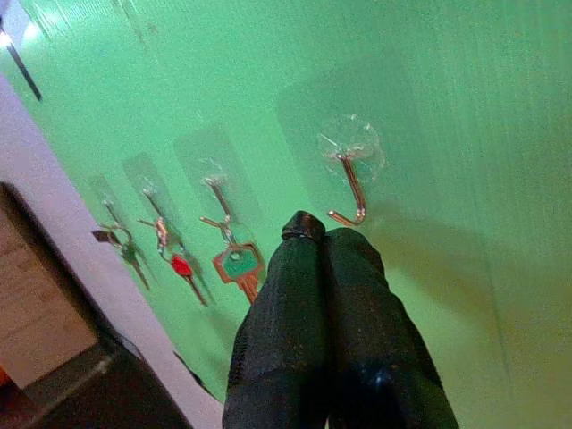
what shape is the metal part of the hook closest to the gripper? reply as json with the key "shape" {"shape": "j-shaped"}
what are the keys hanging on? the keys are hanging from hooks stuck on the green board.
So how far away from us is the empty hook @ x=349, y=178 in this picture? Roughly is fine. 12 centimetres
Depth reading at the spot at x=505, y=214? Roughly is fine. 10 centimetres
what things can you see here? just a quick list hooks, keys, green board, black gripper fingers
